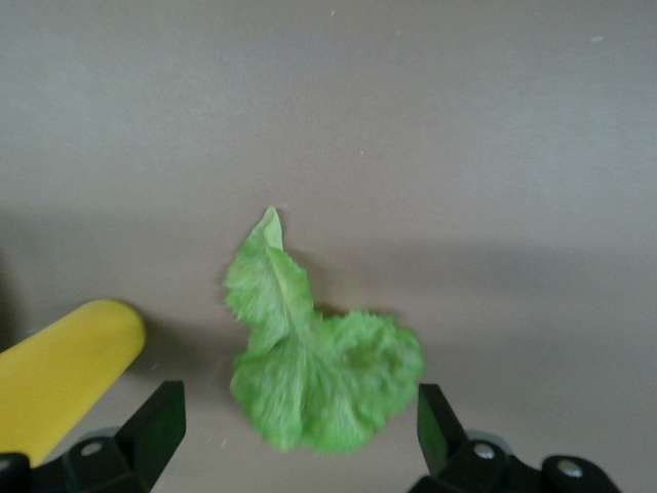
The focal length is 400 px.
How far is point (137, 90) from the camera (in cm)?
23.4
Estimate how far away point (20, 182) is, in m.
0.242
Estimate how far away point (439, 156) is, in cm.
24.7
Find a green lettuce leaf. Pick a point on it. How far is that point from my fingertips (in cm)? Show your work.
Where the fingertips would meet: pixel (305, 392), depth ≈ 16.4 cm
Green lettuce leaf: pixel (308, 370), depth ≈ 25.7 cm
Ahead = object depth − fingertip depth = 25.7 − 16.4 = 9.3 cm
Right of the fingertips ≈ -0.4 cm
Down from the fingertips ≈ 1.9 cm
Straight-line distance = √(ahead² + right² + down²) = √(9.3² + (-0.4)² + 1.9²) = 9.5 cm
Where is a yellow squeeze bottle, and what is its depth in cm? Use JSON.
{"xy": [62, 376], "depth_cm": 17.7}
